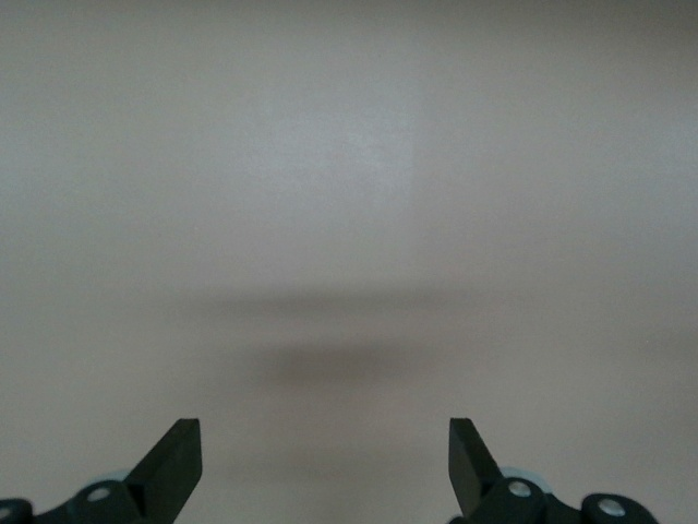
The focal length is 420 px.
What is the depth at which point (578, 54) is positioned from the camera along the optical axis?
0.52 meters

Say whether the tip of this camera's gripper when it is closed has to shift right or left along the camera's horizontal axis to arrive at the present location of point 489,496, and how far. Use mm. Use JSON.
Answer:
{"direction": "right", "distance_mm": 44}

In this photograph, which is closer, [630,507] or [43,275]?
[630,507]

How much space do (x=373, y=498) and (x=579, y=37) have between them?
657 mm

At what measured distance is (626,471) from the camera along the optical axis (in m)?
0.59

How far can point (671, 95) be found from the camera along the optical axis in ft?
1.75

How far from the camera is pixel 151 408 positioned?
1.804ft

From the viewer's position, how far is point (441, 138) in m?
0.53

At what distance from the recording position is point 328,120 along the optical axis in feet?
1.70

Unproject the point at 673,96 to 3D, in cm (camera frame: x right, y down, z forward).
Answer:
(40.9, -21.7, 53.4)

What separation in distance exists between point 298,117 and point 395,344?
312 mm

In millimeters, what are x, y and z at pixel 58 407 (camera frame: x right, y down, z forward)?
(-383, 183, 545)

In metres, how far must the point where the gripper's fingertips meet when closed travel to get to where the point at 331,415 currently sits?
0.42

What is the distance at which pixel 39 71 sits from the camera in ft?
1.63

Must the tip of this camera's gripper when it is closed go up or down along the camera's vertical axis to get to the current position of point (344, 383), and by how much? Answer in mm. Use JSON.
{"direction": "down", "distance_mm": 92}

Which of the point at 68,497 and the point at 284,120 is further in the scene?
the point at 68,497

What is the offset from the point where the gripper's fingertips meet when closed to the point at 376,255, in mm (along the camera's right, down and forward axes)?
(41, -76, 377)

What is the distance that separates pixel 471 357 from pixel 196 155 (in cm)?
43.6

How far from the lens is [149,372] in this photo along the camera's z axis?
54.5 cm

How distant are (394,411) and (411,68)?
0.44 meters

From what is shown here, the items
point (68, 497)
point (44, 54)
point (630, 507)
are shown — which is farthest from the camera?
point (68, 497)

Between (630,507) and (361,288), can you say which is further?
(361,288)

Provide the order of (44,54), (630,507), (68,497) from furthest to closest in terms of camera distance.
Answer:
(68,497) → (44,54) → (630,507)

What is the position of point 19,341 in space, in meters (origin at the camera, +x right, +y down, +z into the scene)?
(-0.424, 0.095, 0.533)

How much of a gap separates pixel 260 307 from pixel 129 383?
0.652ft

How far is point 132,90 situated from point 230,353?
344mm

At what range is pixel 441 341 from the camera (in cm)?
55.8
